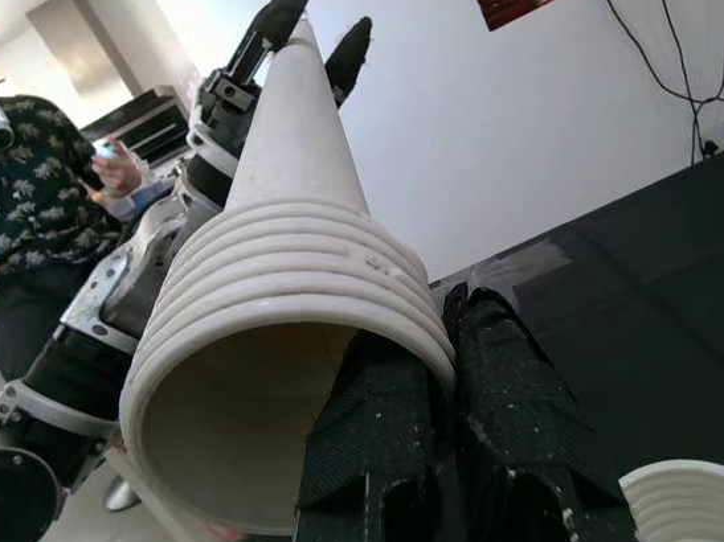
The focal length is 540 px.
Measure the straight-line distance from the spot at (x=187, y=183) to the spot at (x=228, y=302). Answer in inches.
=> Close to 10.4 inches.
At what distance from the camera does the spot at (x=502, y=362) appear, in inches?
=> It's 2.7 inches away.
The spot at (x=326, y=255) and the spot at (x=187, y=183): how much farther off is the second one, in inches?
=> 9.4 inches, approximately.
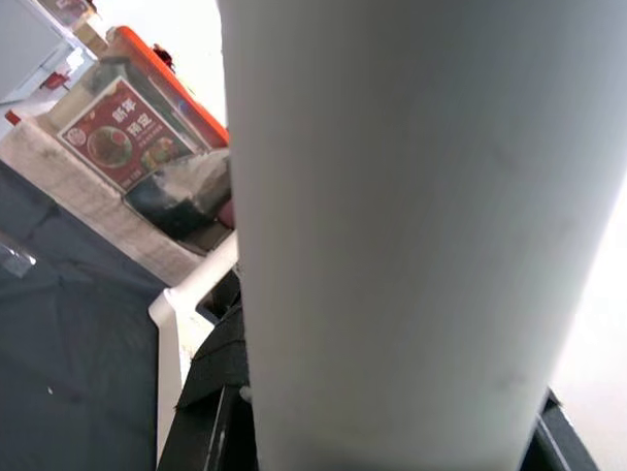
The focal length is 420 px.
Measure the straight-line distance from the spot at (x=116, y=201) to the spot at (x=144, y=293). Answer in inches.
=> Close to 15.4 inches.
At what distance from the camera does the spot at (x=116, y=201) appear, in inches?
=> It's 36.4 inches away.
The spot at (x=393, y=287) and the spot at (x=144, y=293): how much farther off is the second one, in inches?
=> 22.8 inches, approximately.
